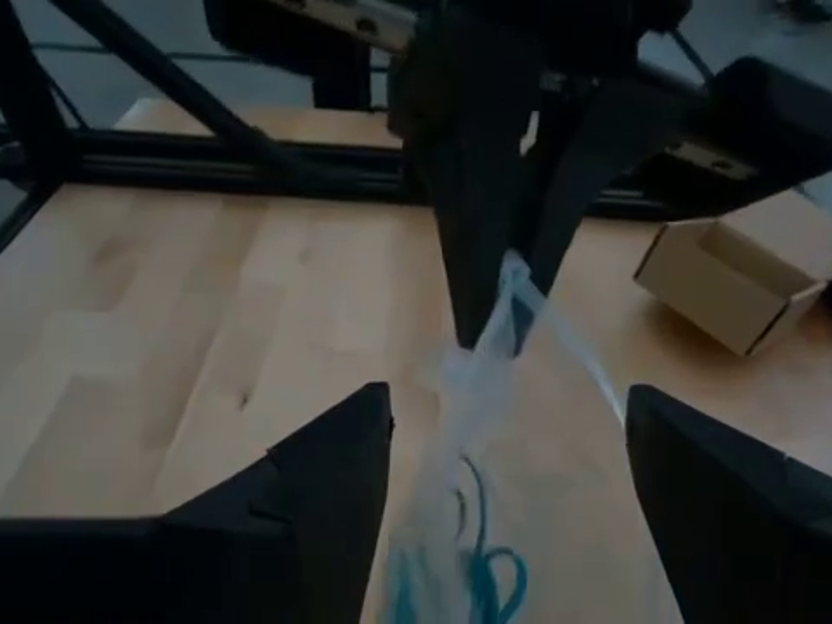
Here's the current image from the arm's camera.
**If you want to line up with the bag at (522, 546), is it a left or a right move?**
Right

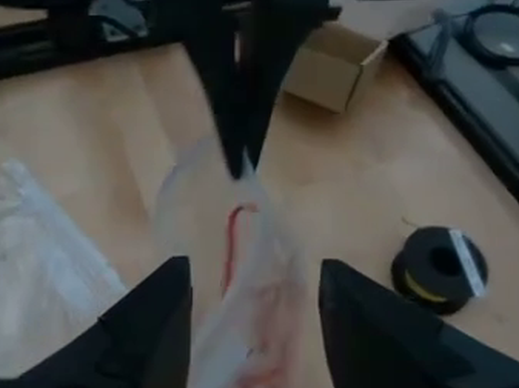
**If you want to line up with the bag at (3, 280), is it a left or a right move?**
Left

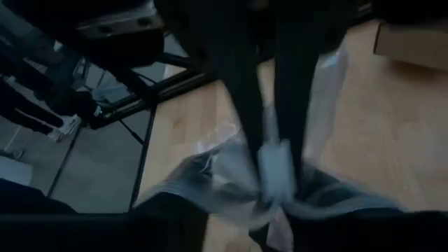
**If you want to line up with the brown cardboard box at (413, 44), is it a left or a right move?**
Right

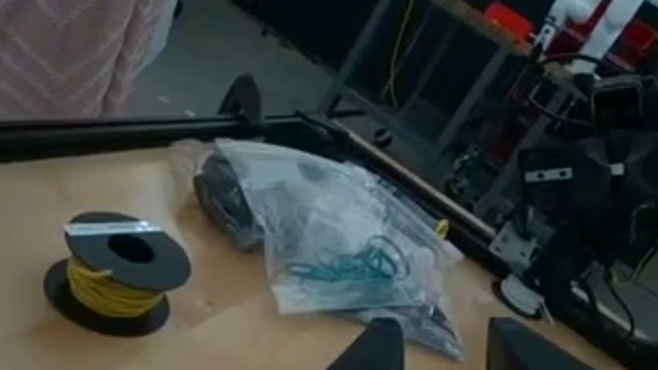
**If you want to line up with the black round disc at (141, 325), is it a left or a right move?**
Left

